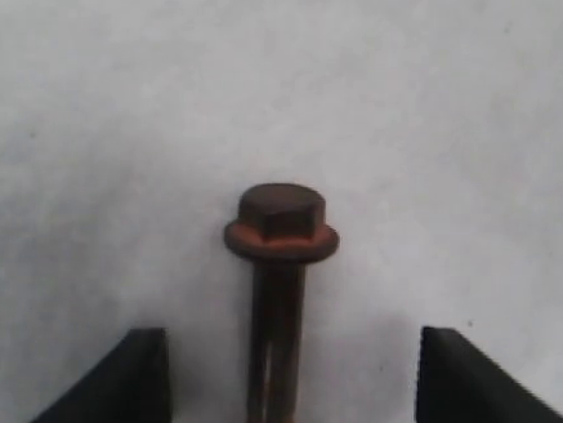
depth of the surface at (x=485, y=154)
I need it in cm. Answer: 13.7 centimetres
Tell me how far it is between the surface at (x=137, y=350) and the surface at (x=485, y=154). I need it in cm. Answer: 8.2 centimetres
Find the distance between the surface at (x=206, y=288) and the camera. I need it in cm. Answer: 12.5 centimetres
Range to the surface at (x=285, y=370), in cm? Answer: 12.4 centimetres
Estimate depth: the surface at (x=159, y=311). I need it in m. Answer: 0.123 metres
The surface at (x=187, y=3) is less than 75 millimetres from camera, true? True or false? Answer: false
